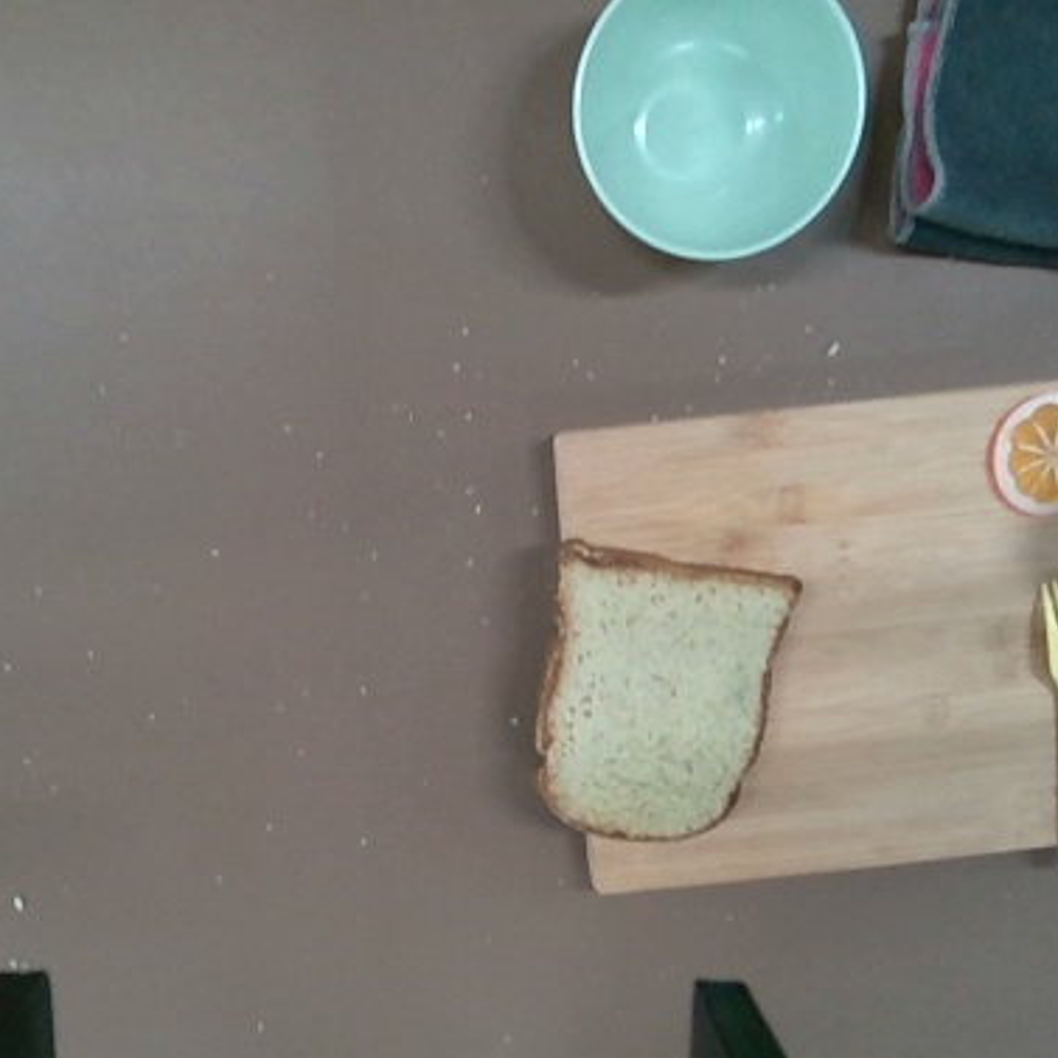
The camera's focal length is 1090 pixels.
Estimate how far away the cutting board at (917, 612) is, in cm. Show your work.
Real size ~ 23.7 cm
Opposite edges: (898, 400), (940, 856)
Apparent size = sqrt((940 - 898)**2 + (856 - 400)**2) = 458 px
Depth = focal length * real size / apparent size = 1090 * 23.7 / 458 = 56.4 cm
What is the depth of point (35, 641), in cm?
55.0
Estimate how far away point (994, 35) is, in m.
0.470
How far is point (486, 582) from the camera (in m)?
0.545
